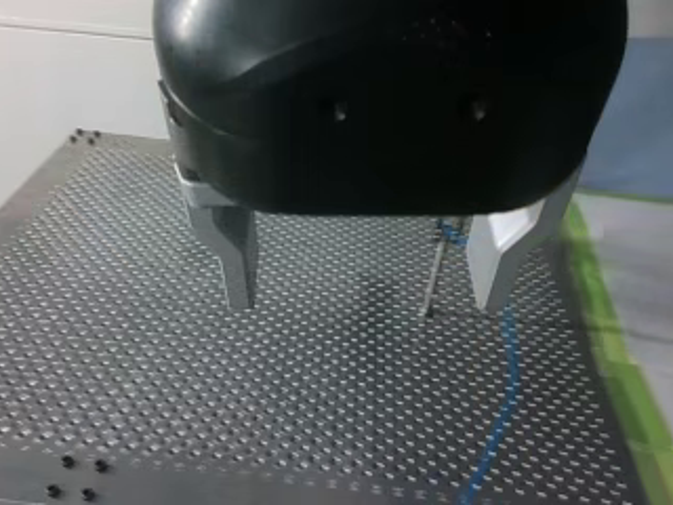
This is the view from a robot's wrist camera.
Looking at this photo, what's the depth of the thin post seen at [434, 283]? A rough figure will do. -> roughly 764 mm
How much distance separates the camera from the spot at [653, 66]? A rough figure will do. -> roughly 1384 mm
How far away from the viewer does the spot at [7, 125] sit? A rough figure will do. -> roughly 1599 mm
Find the real distance, not the image one, between the thin post seen at [434, 283] and the spot at [493, 411]. A rough figure will do. -> roughly 168 mm
Camera-to-spot at [493, 411] range? A rough figure will do. -> roughly 667 mm
How much distance separates the camera from the spot at [131, 85]? A rough figure will do. -> roughly 1521 mm
Which is nearer to the camera, would you say: the spot at [634, 209] or the spot at [573, 322]? -> the spot at [573, 322]
